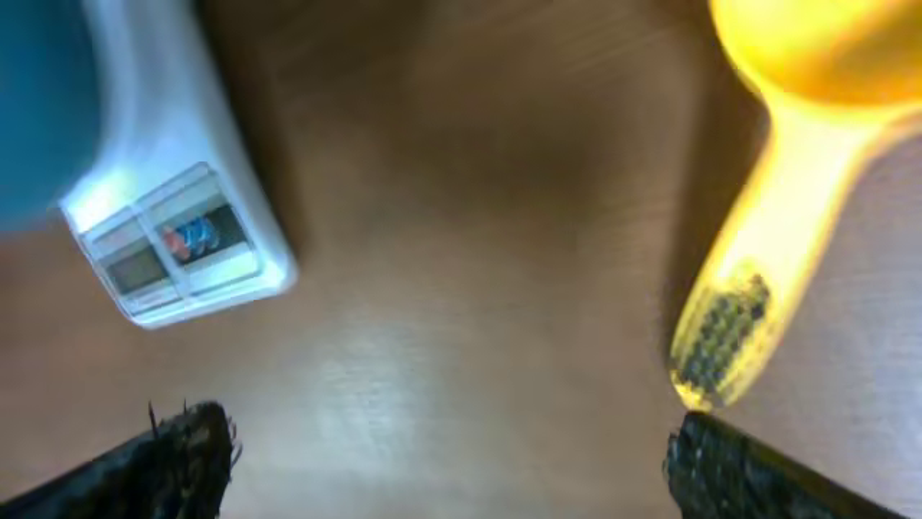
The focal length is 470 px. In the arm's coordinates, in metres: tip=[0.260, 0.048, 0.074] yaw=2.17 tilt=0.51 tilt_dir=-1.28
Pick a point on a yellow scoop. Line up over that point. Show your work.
Yellow scoop: pixel (824, 55)
Where the gripper would land: (570, 297)
Gap right in the picture ~ 0.059 m
Gap up in the picture ~ 0.075 m
Picture right, in the arm's axes = (cos(yaw), sin(yaw)) = (cos(2.17), sin(2.17)) = (-0.564, 0.826)
Picture up, in the arm's axes = (-sin(yaw), cos(yaw)) = (-0.826, -0.564)
Move = gap right * picture right + gap up * picture up = 0.059 * (-0.564, 0.826) + 0.075 * (-0.826, -0.564) = (-0.095, 0.006) m
Target = tip + move = (0.260, 0.048) + (-0.095, 0.006) = (0.165, 0.054) m
Distance to move = sqrt((-0.095)**2 + 0.006**2) = 0.095 m
Lined up before moving (within 0.02 m)? 0.095 >= 0.02, so no
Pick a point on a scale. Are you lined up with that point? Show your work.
Scale: pixel (175, 228)
Where the gripper would land: (570, 297)
Gap right in the picture ~ -0.197 m
Gap up in the picture ~ 0.008 m
Picture right, in the arm's axes = (cos(yaw), sin(yaw)) = (cos(2.17), sin(2.17)) = (-0.564, 0.826)
Picture up, in the arm's axes = (-sin(yaw), cos(yaw)) = (-0.826, -0.564)
Move = gap right * picture right + gap up * picture up = -0.197 * (-0.564, 0.826) + 0.008 * (-0.826, -0.564) = (0.104, -0.167) m
Target = tip + move = (0.260, 0.048) + (0.104, -0.167) = (0.364, -0.119) m
Distance to move = sqrt(0.104**2 + (-0.167)**2) = 0.197 m
Lined up (within 0.02 m)? 0.197 >= 0.02, so no
